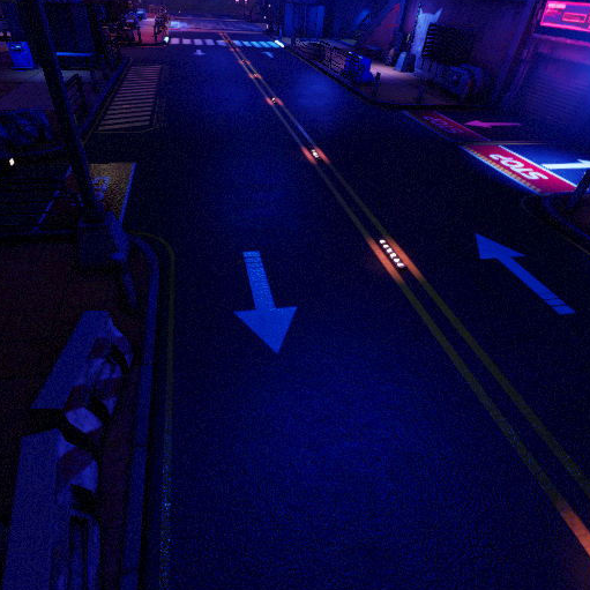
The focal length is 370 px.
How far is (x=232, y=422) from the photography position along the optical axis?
15.6ft

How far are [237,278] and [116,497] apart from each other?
4291 millimetres

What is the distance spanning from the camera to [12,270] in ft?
21.0

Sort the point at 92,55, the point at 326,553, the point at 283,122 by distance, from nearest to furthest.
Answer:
the point at 326,553, the point at 283,122, the point at 92,55

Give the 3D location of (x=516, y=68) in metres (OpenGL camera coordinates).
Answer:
(10.64, 10.92, -19.12)

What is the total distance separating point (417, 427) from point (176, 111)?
52.8ft

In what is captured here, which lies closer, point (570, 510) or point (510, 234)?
point (570, 510)

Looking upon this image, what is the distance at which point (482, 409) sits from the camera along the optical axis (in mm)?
5344

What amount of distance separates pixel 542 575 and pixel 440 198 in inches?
363

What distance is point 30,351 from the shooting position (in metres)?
5.05

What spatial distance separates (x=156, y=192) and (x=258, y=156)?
13.4 ft

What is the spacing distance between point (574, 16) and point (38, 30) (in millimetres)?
19434

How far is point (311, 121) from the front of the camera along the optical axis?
16.1 meters

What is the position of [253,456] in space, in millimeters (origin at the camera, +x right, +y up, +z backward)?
(-520, -1982, -4423)

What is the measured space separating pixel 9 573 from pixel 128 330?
347 centimetres

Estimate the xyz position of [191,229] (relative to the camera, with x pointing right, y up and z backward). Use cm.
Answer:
(-243, 151, -844)

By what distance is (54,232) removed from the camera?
7.48 meters

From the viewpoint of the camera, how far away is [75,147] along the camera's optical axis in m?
5.62

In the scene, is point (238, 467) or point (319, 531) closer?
point (319, 531)

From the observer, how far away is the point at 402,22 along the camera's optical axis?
1094 inches

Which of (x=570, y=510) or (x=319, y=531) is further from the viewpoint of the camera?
(x=570, y=510)

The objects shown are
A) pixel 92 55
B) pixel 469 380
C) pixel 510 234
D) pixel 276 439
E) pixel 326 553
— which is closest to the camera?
pixel 326 553

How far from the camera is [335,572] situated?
360 cm
